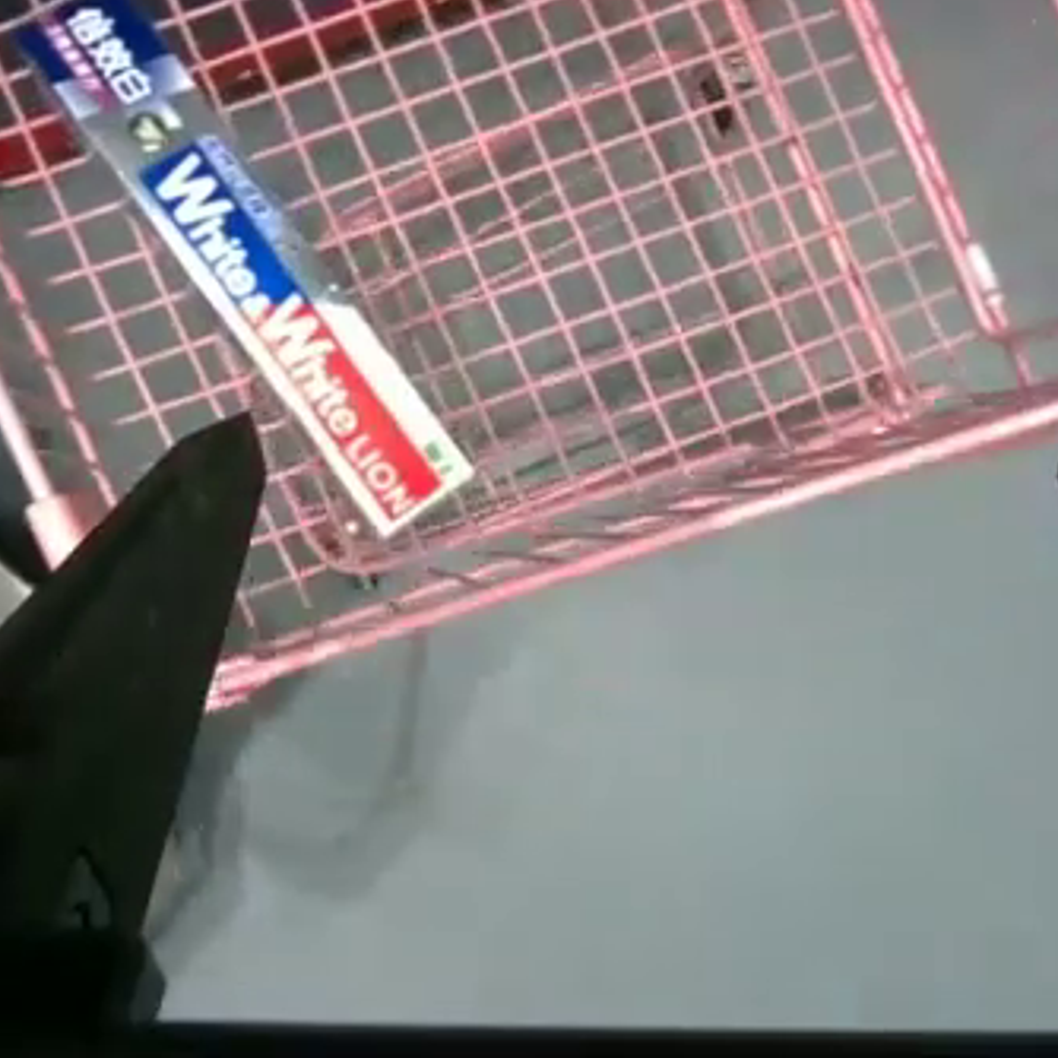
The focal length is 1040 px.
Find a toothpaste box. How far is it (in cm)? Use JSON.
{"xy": [147, 121], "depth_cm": 39.5}
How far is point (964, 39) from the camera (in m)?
1.110
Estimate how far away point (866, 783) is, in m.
1.095
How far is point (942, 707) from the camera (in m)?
1.101
